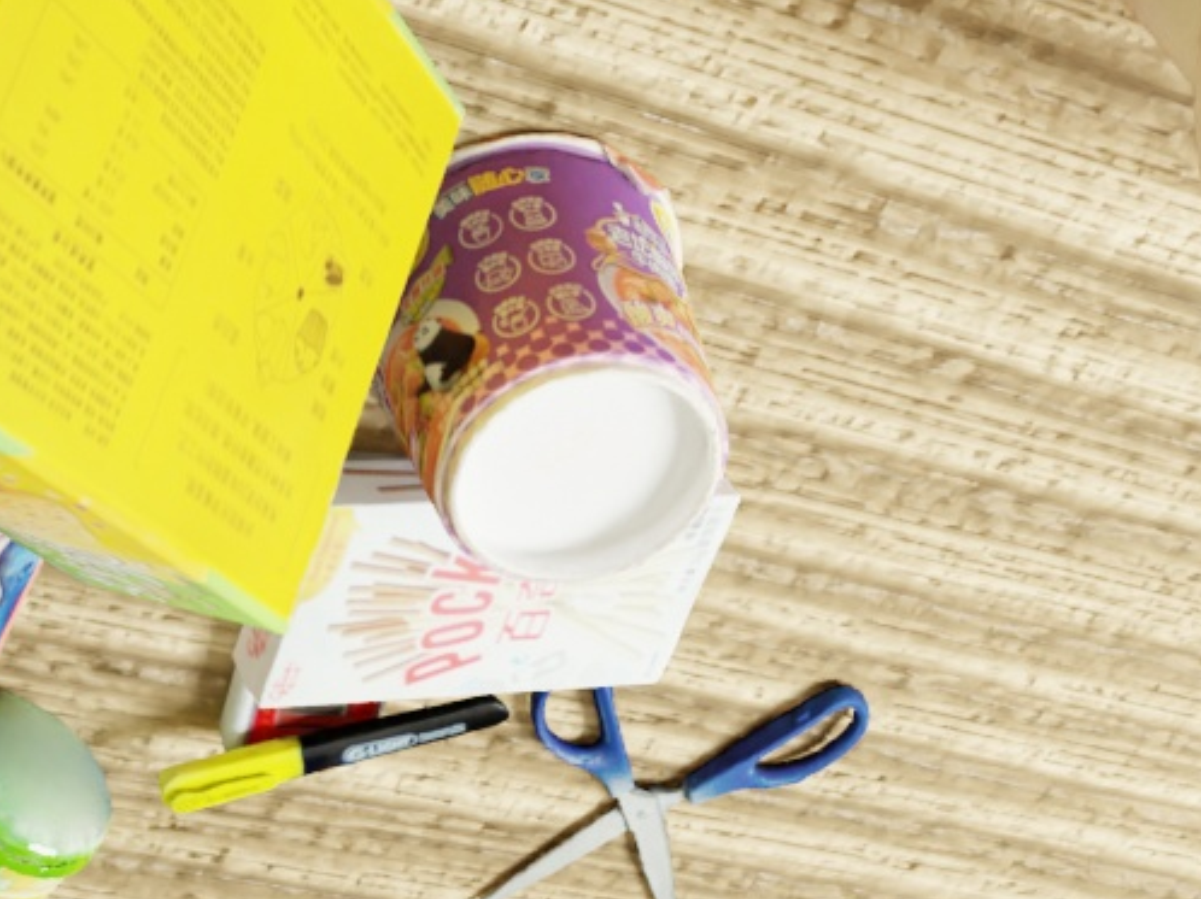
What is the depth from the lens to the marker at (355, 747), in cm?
76.4
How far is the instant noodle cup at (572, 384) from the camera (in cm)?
65.3
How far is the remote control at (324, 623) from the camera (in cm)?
75.2
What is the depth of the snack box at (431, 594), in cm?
72.5
